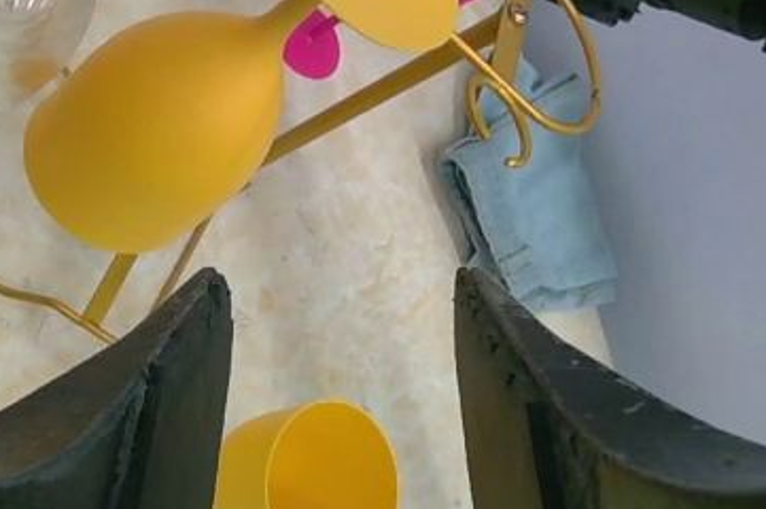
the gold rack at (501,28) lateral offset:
right by 0.057 m
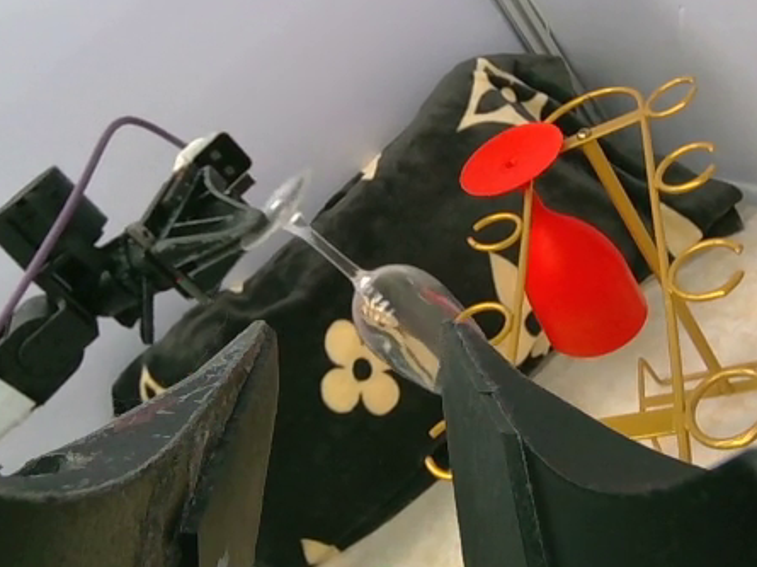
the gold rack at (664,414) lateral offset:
right by 0.116 m
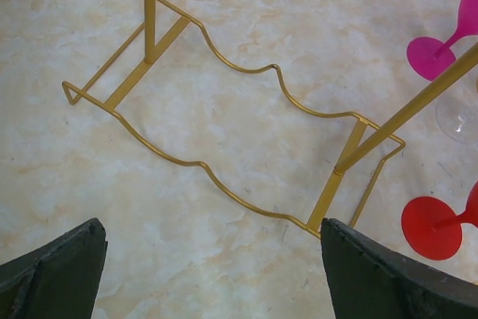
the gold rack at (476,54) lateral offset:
right by 0.155 m
